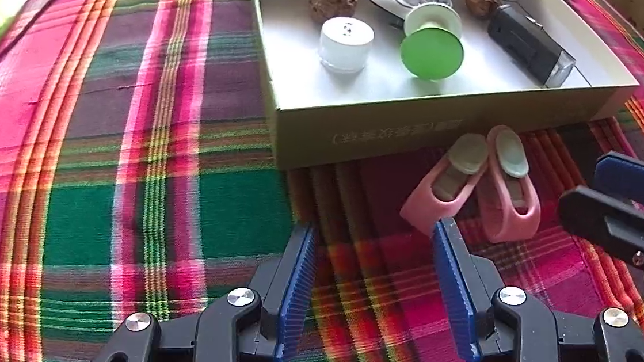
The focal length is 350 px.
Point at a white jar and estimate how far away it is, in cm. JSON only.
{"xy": [345, 42], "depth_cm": 16.9}
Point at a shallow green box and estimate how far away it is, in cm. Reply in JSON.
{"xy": [432, 127], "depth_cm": 14.7}
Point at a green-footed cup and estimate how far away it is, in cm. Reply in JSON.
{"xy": [430, 49], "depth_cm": 17.8}
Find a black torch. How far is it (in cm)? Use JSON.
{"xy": [529, 46], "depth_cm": 21.2}
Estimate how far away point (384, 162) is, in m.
0.156
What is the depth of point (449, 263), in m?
0.094
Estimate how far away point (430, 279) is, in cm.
12.7
